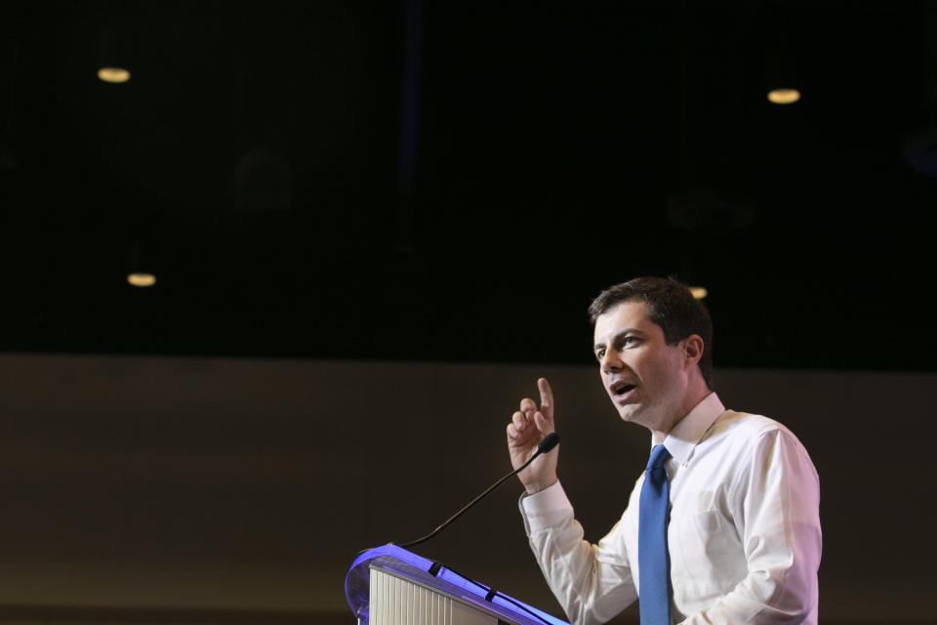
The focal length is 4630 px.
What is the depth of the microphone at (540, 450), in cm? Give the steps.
Edge pixels: (406, 548), (558, 435)
True size parallel to the image plane ≈ 32.2 cm
Apparent size = √((558 − 406)² + (548 − 435)²) = 189 px
Distance = focal length × true size ÷ apparent size = 4630 × 32.2 ÷ 189 = 788.8 cm
